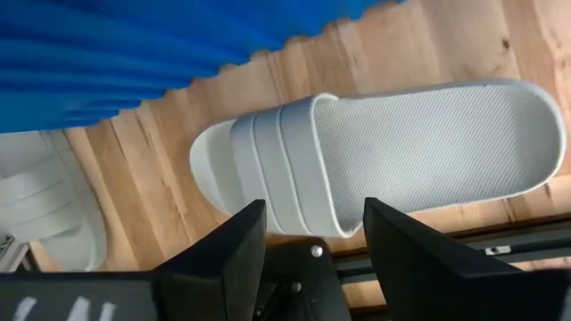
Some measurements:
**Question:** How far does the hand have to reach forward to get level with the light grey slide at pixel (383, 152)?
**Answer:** About 11.0 centimeters.

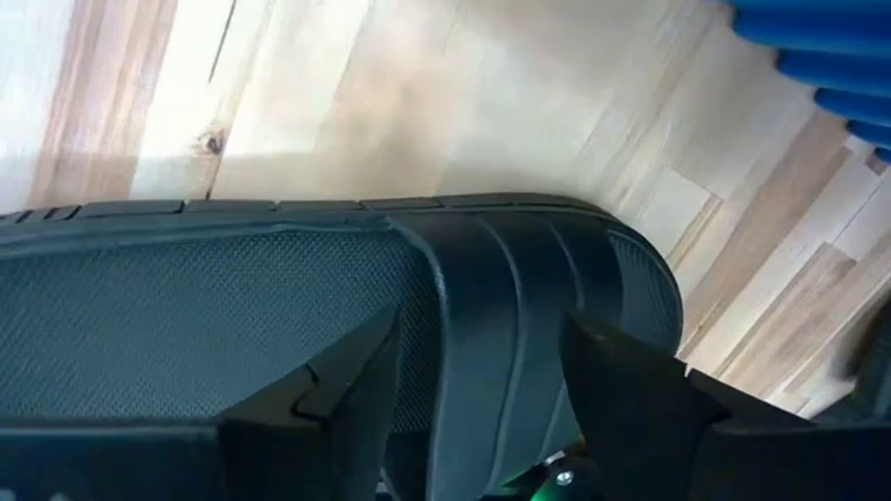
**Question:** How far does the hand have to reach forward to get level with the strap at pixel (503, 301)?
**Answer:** About 1.2 centimeters.

